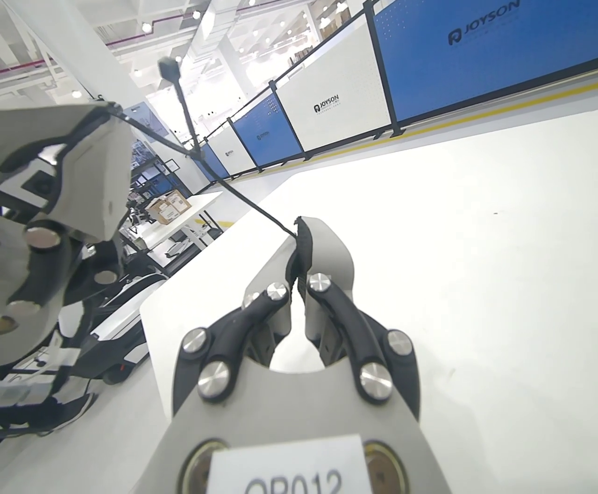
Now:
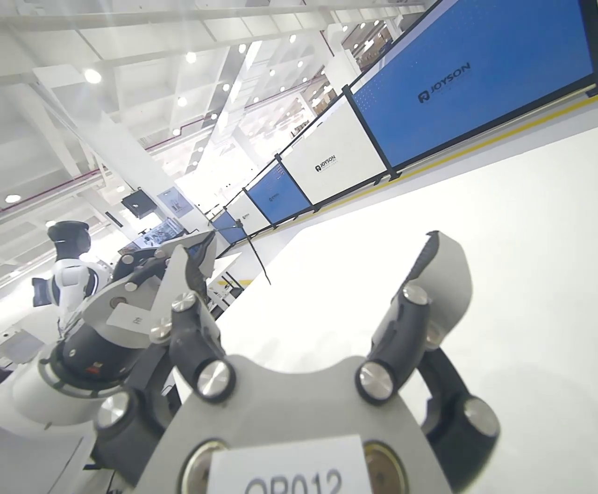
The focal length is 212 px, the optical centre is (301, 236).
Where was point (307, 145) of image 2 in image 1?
[307, 77]
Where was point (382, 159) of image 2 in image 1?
[389, 110]
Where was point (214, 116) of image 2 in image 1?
[196, 14]
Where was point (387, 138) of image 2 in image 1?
[400, 84]
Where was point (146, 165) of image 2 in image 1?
[109, 69]
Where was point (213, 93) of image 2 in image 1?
out of view
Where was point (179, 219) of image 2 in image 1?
[151, 144]
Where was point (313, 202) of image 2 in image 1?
[305, 148]
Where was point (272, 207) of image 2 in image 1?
[259, 146]
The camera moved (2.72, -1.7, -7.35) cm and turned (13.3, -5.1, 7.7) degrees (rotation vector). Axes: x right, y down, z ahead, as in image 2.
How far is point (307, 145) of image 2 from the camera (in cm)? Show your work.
Same point in image 1: (307, 77)
Lens distortion: small
With the camera's turn undone = (307, 77) rotated by (-13.3, 5.1, -7.7) degrees = (308, 143)
Disparity in y = 143 - 145 = -2 px, too small to triangulate
Estimated depth ≈ 269.3 cm
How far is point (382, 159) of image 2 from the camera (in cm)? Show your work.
Same point in image 1: (389, 110)
Lens distortion: small
With the camera's turn undone = (389, 110) rotated by (-13.3, 5.1, -7.7) degrees = (388, 156)
Disparity in x = 388 - 382 = 6 px, too small to triangulate
Estimated depth ≈ 233.8 cm
